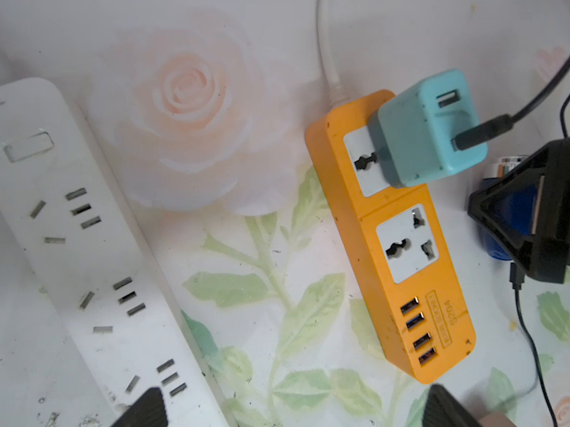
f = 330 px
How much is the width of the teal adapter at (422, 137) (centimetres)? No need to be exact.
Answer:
Just about 5 centimetres.
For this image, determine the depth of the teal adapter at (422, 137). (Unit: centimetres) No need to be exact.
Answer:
About 14 centimetres from the camera.
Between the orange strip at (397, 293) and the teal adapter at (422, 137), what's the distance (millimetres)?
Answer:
Roughly 84 millimetres in a straight line.
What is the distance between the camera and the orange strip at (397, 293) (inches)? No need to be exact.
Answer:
Depth: 7 inches.
